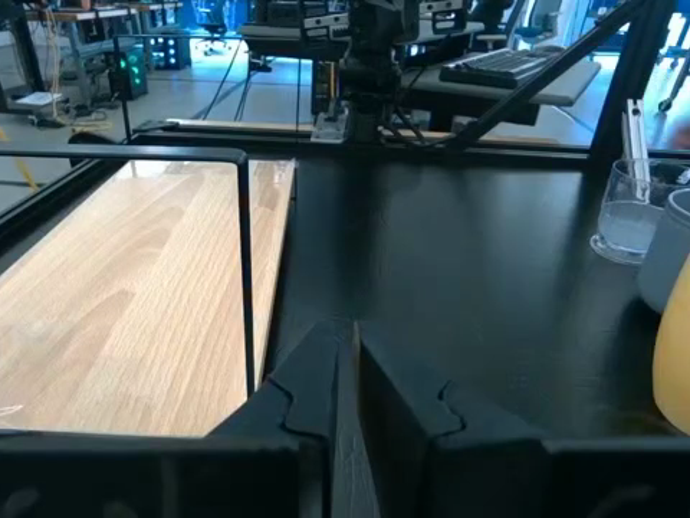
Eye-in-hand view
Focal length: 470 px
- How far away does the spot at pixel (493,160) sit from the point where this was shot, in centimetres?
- 73.1 cm from the camera.
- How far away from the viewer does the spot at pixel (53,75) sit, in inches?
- Its depth is about 138.8 in.
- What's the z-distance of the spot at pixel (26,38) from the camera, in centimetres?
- It's 340.7 cm away.
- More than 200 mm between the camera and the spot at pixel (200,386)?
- yes
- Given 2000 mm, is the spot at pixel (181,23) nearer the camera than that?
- no
